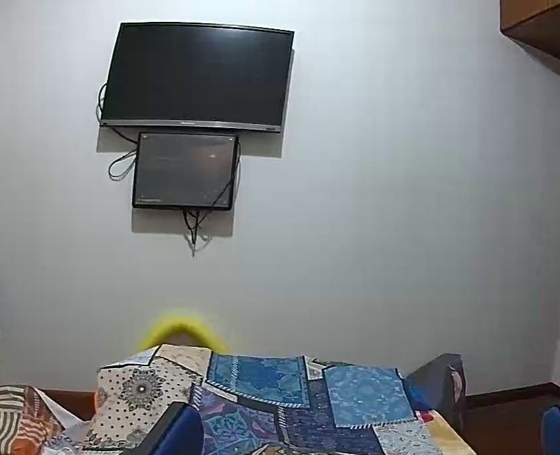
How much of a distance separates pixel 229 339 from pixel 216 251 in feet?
1.20

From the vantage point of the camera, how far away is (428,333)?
1770 mm

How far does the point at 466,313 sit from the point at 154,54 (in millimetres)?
1822

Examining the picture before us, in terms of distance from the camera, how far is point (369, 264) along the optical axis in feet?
5.62

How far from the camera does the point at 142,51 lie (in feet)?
4.84

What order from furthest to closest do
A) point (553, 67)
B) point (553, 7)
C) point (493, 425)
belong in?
point (553, 67) → point (493, 425) → point (553, 7)

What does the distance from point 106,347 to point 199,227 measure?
644 mm

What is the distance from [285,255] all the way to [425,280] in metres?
0.65

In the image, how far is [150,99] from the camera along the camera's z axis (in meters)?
1.49

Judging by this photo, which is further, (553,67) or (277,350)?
(553,67)

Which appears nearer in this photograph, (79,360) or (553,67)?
(79,360)

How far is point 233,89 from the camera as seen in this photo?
5.040 feet

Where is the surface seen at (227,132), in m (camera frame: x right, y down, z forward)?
(-0.215, -0.372, 1.568)

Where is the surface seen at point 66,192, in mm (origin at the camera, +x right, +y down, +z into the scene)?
(-893, -174, 1524)

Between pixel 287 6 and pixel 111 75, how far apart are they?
0.78m

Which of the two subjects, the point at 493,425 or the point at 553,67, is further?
the point at 553,67

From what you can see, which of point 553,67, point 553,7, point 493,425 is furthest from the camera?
point 553,67

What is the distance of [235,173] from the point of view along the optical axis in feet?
5.11

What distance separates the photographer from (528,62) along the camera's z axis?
70.52 inches

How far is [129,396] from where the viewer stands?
2.433 ft

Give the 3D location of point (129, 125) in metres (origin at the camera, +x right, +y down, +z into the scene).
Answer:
(-0.603, -0.407, 1.500)

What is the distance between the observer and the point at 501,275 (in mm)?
1814

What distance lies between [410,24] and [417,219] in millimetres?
935
